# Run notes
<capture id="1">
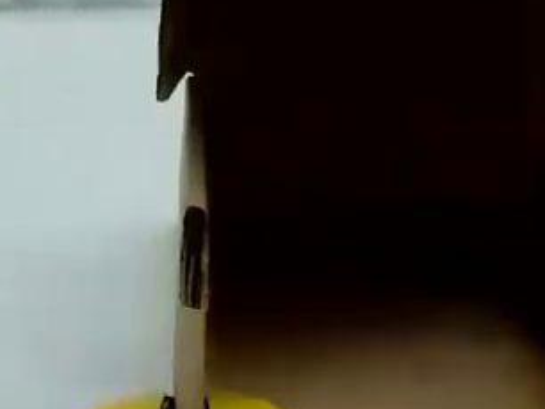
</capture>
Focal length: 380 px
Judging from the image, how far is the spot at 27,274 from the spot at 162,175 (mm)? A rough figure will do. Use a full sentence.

The distance separating the spot at 27,274 and the spot at 162,175 is roughly 98 mm.

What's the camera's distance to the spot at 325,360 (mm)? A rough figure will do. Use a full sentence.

Looking through the camera, the spot at 325,360 is about 168 mm away.

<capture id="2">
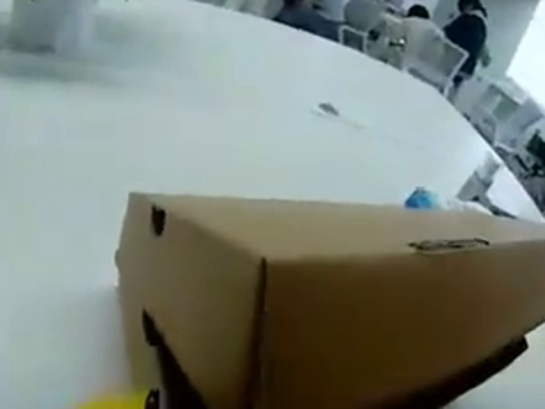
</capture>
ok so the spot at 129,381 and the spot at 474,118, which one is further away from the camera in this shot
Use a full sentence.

Comparing the spot at 129,381 with the spot at 474,118, the object at greater depth is the spot at 474,118.

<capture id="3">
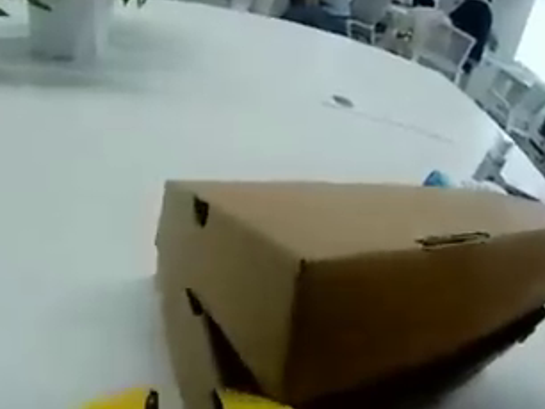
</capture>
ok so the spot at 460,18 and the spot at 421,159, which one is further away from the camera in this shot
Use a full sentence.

Given the spot at 460,18 and the spot at 421,159, the farther one from the lens is the spot at 460,18.

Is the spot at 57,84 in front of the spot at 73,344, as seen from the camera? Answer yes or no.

No.

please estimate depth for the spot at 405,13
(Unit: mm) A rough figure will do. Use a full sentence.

From where the picture was taken, the spot at 405,13 is about 3136 mm away.

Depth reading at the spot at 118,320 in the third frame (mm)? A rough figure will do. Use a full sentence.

The spot at 118,320 in the third frame sits 232 mm from the camera.

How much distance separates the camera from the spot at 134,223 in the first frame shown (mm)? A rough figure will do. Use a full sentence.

The depth of the spot at 134,223 in the first frame shown is 192 mm.

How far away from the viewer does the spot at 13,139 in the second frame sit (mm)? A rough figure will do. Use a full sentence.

The spot at 13,139 in the second frame lies at roughly 314 mm from the camera.

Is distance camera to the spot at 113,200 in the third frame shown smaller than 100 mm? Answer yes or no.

No.

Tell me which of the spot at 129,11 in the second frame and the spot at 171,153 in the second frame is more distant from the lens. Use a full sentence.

In terms of distance to the camera, between the spot at 129,11 in the second frame and the spot at 171,153 in the second frame the larger belongs to the spot at 129,11 in the second frame.

